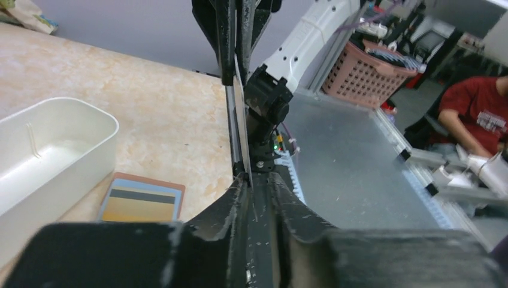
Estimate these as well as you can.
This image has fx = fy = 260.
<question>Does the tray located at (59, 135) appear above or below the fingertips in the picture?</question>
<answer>Above.</answer>
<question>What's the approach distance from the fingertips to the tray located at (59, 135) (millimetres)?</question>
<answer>Around 171 millimetres.</answer>
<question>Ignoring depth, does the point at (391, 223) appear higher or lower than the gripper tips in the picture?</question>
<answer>Lower.</answer>
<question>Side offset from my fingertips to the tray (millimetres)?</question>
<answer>294 millimetres left.</answer>
